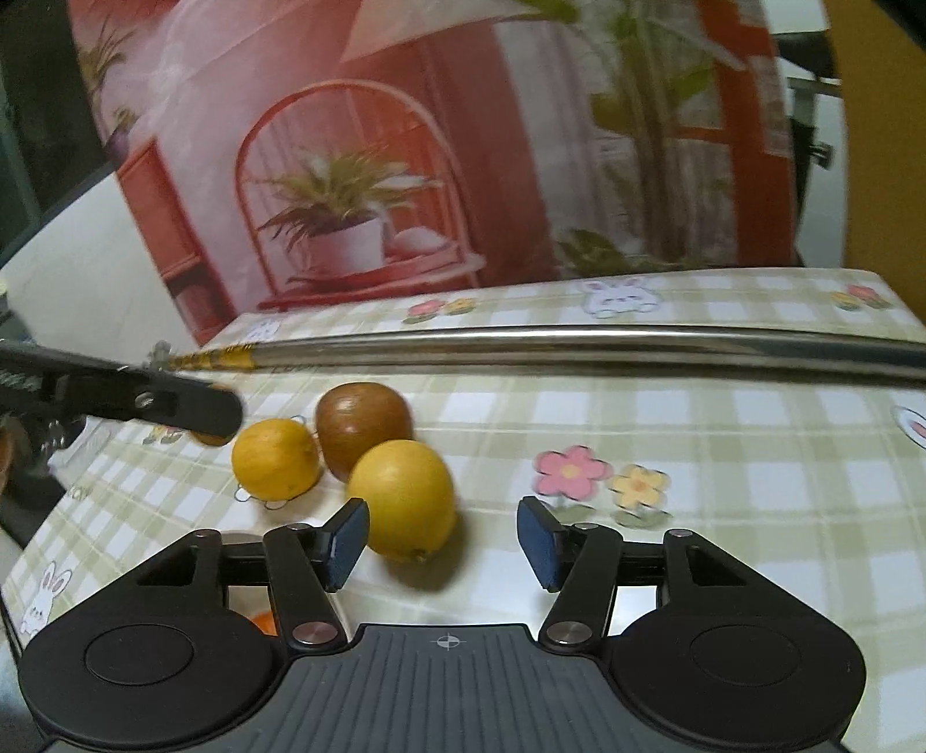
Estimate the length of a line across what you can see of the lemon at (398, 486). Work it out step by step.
Actual size ≈ 6.0 cm
Edges: (380, 443), (428, 554)
Apparent size = sqrt((428 - 380)^2 + (554 - 443)^2) = 121 px
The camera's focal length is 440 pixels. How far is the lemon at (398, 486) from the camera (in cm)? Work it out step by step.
Distance = focal length * actual size / apparent size = 440 * 6.0 / 121 = 21.8 cm
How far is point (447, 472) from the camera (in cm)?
21.2
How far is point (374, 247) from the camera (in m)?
0.689
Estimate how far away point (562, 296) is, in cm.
40.3
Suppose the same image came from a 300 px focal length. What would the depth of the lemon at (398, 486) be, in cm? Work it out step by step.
Distance = focal length * actual size / apparent size = 300 * 6.0 / 121 = 14.9 cm
